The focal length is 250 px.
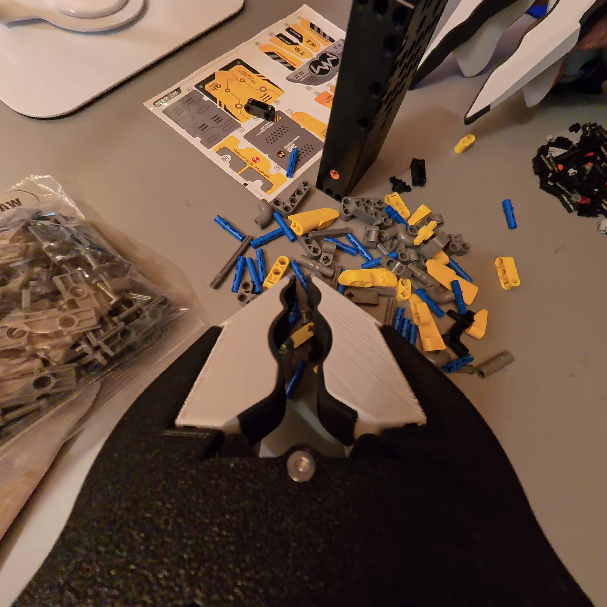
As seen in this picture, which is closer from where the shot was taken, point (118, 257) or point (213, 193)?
point (118, 257)

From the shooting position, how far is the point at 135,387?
141 millimetres

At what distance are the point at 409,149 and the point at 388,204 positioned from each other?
0.062 metres

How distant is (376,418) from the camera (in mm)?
65

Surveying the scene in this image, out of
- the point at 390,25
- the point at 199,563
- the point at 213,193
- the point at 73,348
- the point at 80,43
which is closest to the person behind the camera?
the point at 199,563

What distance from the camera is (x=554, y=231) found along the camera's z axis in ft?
0.651

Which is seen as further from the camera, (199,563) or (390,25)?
(390,25)

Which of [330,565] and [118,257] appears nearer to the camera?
[330,565]

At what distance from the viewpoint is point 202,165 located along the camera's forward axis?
18.7 centimetres

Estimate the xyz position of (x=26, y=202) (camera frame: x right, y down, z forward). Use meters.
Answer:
(-0.169, -0.061, 0.155)

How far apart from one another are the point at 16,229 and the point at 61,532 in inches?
5.90

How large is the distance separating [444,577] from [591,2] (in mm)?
285

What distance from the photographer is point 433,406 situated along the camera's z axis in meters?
0.068

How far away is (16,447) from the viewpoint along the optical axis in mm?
110

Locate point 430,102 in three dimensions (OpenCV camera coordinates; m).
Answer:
(0.113, -0.179, 0.227)

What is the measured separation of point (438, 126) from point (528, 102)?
6.4 cm

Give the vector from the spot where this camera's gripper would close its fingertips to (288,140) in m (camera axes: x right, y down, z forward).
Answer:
(-0.012, -0.114, 0.048)

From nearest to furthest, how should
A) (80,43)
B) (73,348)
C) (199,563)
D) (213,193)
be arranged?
(199,563), (73,348), (213,193), (80,43)

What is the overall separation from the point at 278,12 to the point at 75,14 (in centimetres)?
16.9

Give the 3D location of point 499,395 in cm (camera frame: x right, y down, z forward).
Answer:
(12.2, 5.7, 15.8)

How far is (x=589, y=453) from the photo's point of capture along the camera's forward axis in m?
0.152

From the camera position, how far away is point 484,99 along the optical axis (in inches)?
7.09

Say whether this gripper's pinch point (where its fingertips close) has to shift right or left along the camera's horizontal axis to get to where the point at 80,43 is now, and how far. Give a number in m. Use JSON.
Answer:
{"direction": "left", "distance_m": 0.179}

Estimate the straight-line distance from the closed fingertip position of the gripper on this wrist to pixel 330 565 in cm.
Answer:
12.6

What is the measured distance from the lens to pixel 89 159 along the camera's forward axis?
17.9cm

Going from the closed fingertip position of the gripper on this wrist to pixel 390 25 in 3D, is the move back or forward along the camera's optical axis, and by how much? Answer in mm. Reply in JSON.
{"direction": "back", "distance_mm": 57}

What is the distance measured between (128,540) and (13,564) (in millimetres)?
148
